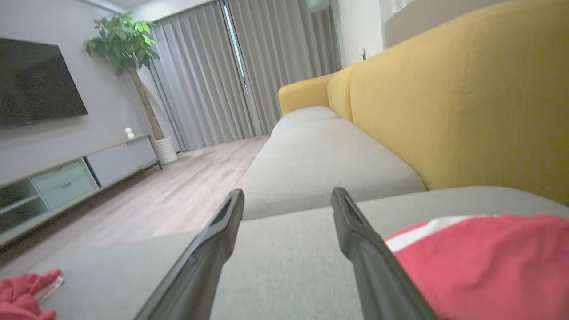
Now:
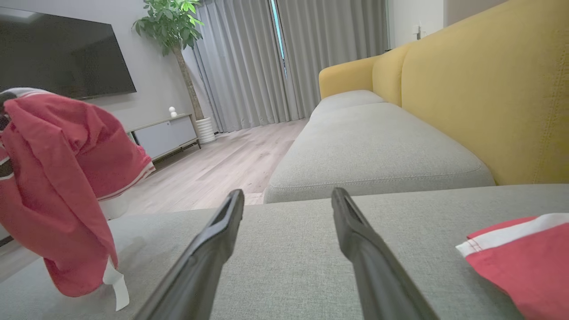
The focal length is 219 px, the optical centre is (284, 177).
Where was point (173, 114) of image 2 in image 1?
[130, 136]
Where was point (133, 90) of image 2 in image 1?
[84, 112]
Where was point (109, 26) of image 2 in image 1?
[56, 46]
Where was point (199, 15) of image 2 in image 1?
[155, 35]
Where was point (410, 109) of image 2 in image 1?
[359, 123]
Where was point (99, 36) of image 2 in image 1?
[44, 57]
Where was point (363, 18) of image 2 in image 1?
[316, 39]
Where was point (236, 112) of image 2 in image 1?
[198, 130]
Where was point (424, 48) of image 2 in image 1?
[366, 69]
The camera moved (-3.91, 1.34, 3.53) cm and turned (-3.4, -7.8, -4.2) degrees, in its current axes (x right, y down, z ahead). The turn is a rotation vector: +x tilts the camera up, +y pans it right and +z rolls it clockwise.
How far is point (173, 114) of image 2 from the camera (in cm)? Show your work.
In image 1: (130, 136)
Lens distortion: small
With the camera's turn undone = (130, 136) rotated by (3.4, 7.8, 4.2) degrees = (173, 117)
Disparity in y = 117 - 114 = 3 px, too small to triangulate
Depth: about 288.8 cm
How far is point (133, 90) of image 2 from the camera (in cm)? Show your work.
In image 1: (84, 112)
Lens distortion: too large to triangulate
Depth: about 240.8 cm
